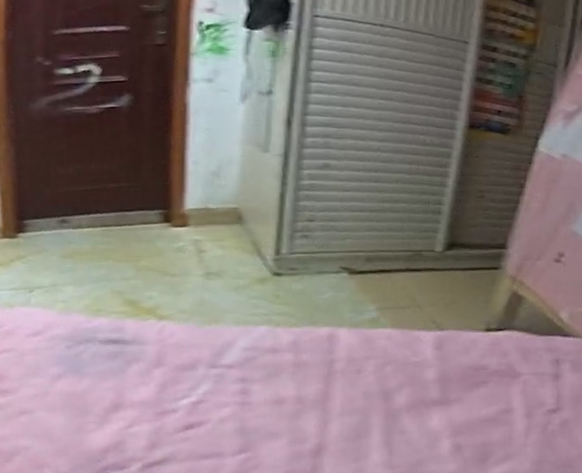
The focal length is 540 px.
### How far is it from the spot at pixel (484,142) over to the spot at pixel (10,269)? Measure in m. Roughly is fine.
approx. 2.09 m

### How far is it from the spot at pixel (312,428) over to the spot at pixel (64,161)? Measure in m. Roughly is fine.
approx. 2.38 m

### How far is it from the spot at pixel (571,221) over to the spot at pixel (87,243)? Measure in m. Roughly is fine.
approx. 1.95 m

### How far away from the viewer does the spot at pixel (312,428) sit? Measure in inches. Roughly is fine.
approx. 10 in

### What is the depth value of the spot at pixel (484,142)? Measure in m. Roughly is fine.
approx. 2.26 m

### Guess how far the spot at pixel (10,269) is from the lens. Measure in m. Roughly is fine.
approx. 2.02 m

